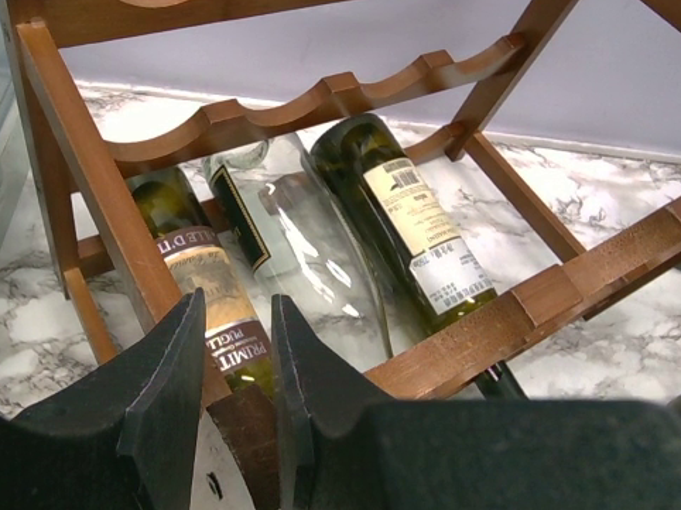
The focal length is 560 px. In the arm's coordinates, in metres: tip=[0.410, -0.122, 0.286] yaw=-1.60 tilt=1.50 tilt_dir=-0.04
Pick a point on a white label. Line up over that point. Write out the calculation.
White label: pixel (448, 273)
Going straight down, the gripper lands at: (168, 499)
Offset right in the image ≈ 0.188 m
Offset up in the image ≈ 0.148 m
Image right, in the arm's axes = (cos(yaw), sin(yaw)) = (cos(-1.60), sin(-1.60)) = (-0.029, -1.000)
Image up, in the arm's axes = (-sin(yaw), cos(yaw)) = (1.000, -0.029)
Move = offset right × image right + offset up × image up = 0.188 × (-0.029, -1.000) + 0.148 × (1.000, -0.029) = (0.143, -0.192) m
New position = tip + move = (0.410, -0.122) + (0.143, -0.192) = (0.553, -0.314) m
Length of the move = √(0.143² + (-0.192)²) = 0.239 m
Lined up to begin with (within 0.02 m)? 0.239 ≥ 0.02, so no
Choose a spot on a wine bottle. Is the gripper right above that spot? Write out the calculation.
Wine bottle: pixel (188, 243)
Going straight down, the gripper lands at: (168, 499)
Offset right in the image ≈ -0.007 m (measured parallel to the ground, though from here the point appears right of the landing spot)
Offset up in the image ≈ 0.141 m
Image right, in the arm's axes = (cos(yaw), sin(yaw)) = (cos(-1.60), sin(-1.60)) = (-0.029, -1.000)
Image up, in the arm's axes = (-sin(yaw), cos(yaw)) = (1.000, -0.029)
Move = offset right × image right + offset up × image up = -0.007 × (-0.029, -1.000) + 0.141 × (1.000, -0.029) = (0.141, 0.003) m
New position = tip + move = (0.410, -0.122) + (0.141, 0.003) = (0.551, -0.119) m
Length of the move = √(0.141² + 0.003²) = 0.141 m
Lined up (within 0.02 m)? 0.141 ≥ 0.02, so no
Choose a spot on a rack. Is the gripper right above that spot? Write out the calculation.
Rack: pixel (55, 3)
Going straight down, the gripper lands at: (168, 499)
Offset right in the image ≈ -0.079 m
Offset up in the image ≈ 0.142 m
Image right, in the arm's axes = (cos(yaw), sin(yaw)) = (cos(-1.60), sin(-1.60)) = (-0.029, -1.000)
Image up, in the arm's axes = (-sin(yaw), cos(yaw)) = (1.000, -0.029)
Move = offset right × image right + offset up × image up = -0.079 × (-0.029, -1.000) + 0.142 × (1.000, -0.029) = (0.144, 0.075) m
New position = tip + move = (0.410, -0.122) + (0.144, 0.075) = (0.554, -0.047) m
Length of the move = √(0.144² + 0.075²) = 0.162 m
Lined up (within 0.02 m)? 0.162 ≥ 0.02, so no
